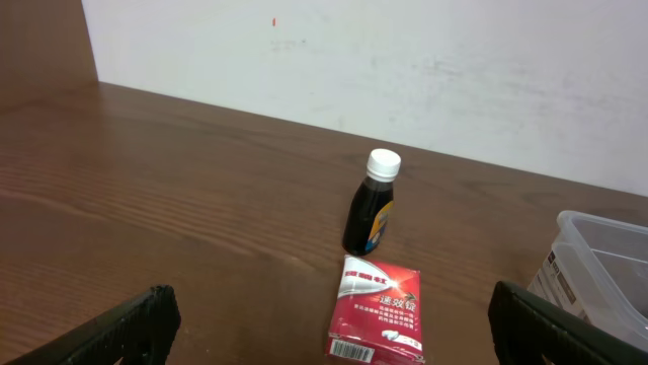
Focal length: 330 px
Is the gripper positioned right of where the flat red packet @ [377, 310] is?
no
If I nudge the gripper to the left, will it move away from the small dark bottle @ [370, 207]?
yes
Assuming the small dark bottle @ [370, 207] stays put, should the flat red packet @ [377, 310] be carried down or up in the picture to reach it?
up
